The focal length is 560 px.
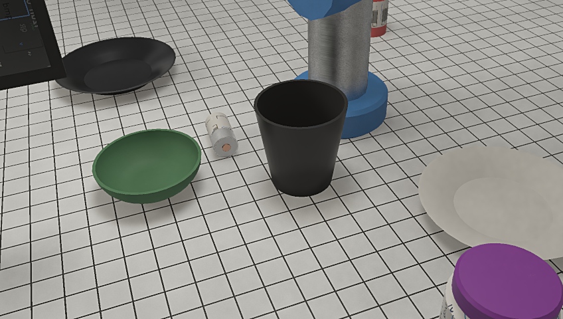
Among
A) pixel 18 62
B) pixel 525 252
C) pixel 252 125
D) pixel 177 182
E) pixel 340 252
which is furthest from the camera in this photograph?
pixel 252 125

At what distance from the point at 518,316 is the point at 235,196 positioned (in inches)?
11.90

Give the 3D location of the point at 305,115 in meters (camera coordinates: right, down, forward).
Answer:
(0.024, -0.044, 0.552)

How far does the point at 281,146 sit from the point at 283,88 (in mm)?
72

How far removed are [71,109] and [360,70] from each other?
35.0cm

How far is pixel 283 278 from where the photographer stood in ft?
1.489

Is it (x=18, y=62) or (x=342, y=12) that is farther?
(x=342, y=12)

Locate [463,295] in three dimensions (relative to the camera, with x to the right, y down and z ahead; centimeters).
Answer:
(10.0, 7.4, 30.4)

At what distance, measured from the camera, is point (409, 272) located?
0.454 metres

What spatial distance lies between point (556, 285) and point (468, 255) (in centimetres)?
4.8

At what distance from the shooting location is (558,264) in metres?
0.456

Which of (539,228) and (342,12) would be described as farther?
(342,12)

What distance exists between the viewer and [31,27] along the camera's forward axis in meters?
0.400

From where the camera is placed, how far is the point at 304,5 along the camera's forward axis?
1.769 feet

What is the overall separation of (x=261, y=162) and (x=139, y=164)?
0.126 metres

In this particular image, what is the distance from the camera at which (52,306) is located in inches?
17.29

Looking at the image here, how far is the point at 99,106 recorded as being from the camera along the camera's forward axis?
678mm

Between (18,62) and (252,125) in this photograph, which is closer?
(18,62)

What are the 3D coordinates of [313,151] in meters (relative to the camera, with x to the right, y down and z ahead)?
(0.028, -0.007, 0.490)

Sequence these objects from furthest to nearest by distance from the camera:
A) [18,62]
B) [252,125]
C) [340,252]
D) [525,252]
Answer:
[252,125], [340,252], [18,62], [525,252]

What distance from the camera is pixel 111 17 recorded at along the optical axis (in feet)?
2.929

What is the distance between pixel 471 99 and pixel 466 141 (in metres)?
0.089

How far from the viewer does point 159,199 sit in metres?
0.507
